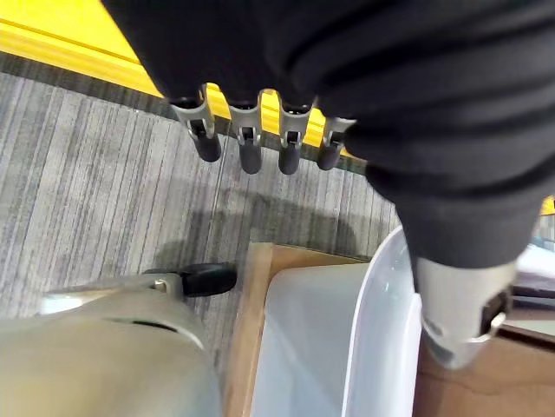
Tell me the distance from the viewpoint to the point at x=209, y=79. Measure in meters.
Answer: approx. 0.089 meters
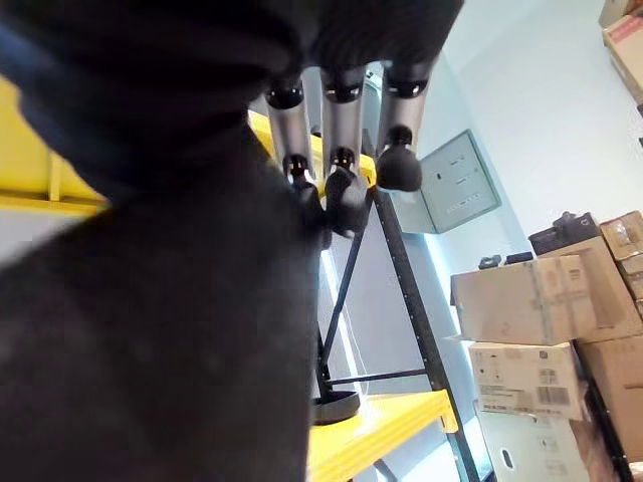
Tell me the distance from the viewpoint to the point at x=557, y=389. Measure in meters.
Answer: approx. 1.050 meters
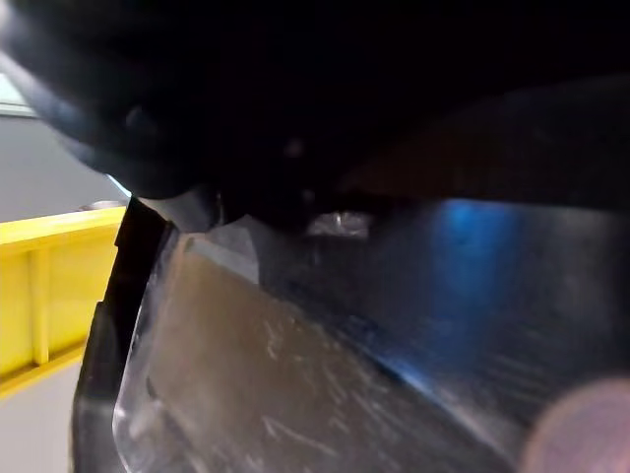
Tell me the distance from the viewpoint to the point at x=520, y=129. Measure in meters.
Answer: approx. 0.071 meters
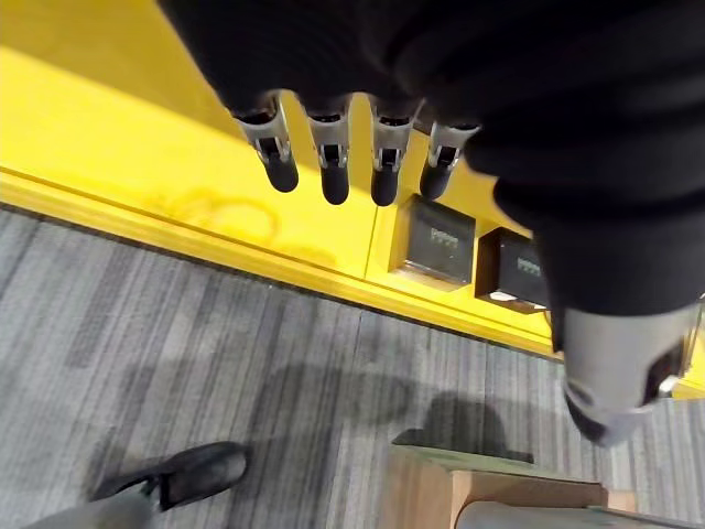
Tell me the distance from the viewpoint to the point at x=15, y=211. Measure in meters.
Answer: approx. 0.480 meters
